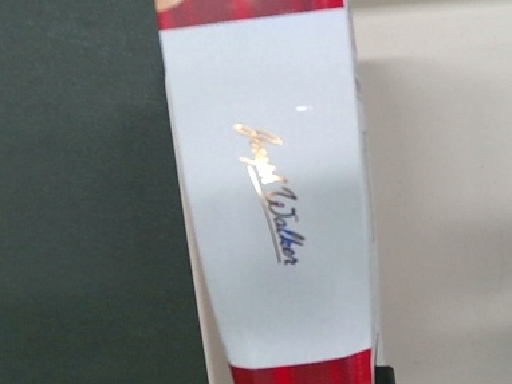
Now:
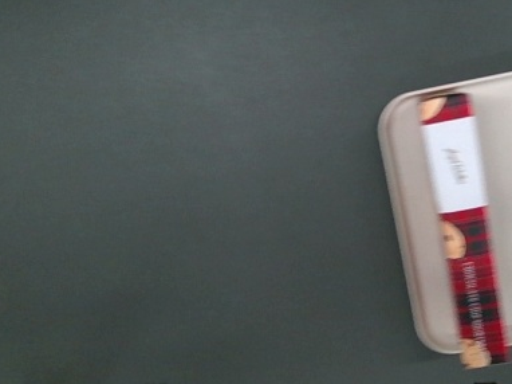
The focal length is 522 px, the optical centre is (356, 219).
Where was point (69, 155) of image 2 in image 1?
out of view
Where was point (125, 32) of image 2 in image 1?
out of view
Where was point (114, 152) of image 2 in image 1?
out of view
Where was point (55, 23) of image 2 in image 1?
out of view
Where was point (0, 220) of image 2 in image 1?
out of view
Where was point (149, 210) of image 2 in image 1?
out of view
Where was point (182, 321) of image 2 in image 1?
out of view
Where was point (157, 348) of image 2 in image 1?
out of view
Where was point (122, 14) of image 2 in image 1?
out of view
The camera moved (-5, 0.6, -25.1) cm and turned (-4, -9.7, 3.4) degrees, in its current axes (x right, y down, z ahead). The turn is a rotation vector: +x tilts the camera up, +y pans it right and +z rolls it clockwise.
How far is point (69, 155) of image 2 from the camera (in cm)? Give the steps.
Match in image 1: out of view, so can't triangulate
Depth ≈ 51.3 cm
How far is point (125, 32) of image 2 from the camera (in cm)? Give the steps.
Match in image 1: out of view, so can't triangulate
Depth ≈ 48.5 cm
